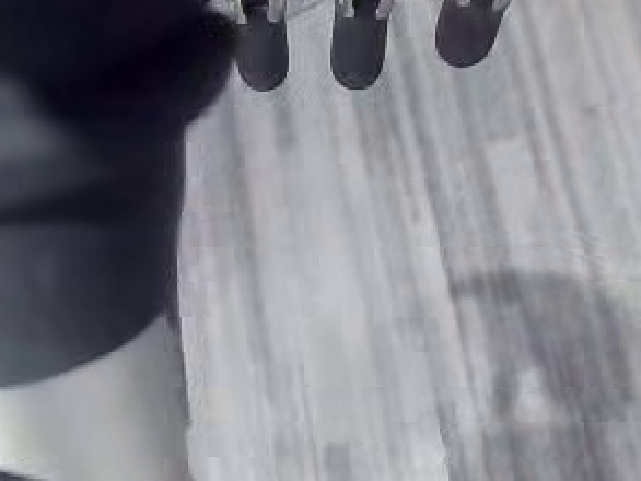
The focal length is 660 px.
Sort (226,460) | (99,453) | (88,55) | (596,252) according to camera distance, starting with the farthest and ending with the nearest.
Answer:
(226,460)
(596,252)
(99,453)
(88,55)

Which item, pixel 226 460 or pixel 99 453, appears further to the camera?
pixel 226 460

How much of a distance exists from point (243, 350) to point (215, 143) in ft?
0.89

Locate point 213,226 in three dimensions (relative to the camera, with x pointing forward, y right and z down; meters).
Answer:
(0.826, -0.136, -0.019)

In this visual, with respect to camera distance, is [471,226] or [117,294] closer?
[117,294]

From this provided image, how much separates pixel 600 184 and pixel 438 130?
169 mm

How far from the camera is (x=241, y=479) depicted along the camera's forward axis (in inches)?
29.56

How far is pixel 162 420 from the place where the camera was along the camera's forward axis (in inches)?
2.78

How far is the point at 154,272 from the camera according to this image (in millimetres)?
61

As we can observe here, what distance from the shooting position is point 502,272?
2.159 ft

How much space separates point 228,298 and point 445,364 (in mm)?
274

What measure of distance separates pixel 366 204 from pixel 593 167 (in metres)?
0.23

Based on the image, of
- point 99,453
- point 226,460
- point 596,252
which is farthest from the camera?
point 226,460

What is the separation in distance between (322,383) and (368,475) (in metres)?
0.10

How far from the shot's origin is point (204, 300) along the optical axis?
0.81 metres

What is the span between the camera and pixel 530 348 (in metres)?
0.64

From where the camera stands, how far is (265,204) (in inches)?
31.28

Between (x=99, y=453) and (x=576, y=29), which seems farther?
(x=576, y=29)

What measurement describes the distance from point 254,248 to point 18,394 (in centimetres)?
73.4

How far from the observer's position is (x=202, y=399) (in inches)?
31.14

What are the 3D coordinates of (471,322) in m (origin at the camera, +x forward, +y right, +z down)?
(0.664, 0.147, 0.080)

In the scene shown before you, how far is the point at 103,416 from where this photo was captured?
0.07 m

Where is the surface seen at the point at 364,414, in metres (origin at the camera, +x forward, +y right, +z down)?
(0.698, 0.044, 0.182)
